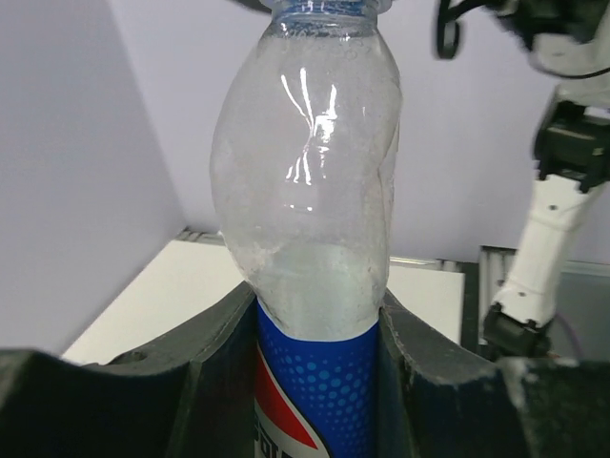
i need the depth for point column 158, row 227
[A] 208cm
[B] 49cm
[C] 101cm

C

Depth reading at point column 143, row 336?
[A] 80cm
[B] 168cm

A

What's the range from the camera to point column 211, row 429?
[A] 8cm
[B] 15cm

A

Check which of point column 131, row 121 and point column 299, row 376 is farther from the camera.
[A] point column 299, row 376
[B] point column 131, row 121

B

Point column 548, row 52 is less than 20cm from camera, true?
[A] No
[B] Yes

A

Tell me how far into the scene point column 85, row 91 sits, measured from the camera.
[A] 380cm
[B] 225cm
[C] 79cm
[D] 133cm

C

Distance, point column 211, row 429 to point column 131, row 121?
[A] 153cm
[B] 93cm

B

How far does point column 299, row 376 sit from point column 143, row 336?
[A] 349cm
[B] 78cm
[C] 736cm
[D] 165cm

B

